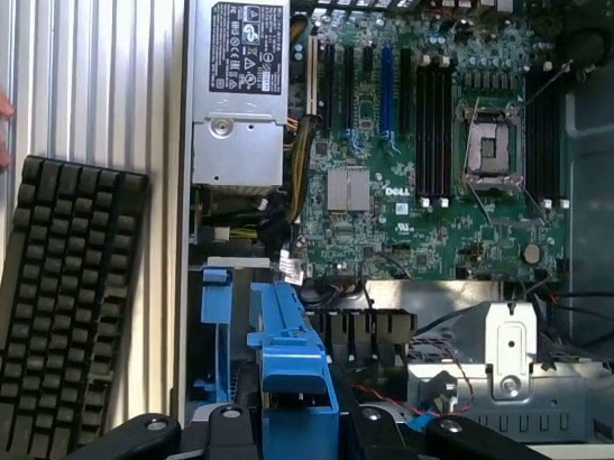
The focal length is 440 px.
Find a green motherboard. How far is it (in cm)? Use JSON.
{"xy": [423, 146], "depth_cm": 46.8}
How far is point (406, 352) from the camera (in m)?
0.388
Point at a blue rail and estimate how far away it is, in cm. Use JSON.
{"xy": [289, 365], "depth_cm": 11.1}
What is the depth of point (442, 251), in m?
0.469
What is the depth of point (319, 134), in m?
0.463
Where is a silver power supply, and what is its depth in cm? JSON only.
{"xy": [244, 57], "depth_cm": 30.9}
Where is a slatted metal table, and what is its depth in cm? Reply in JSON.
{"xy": [99, 45], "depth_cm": 47.0}
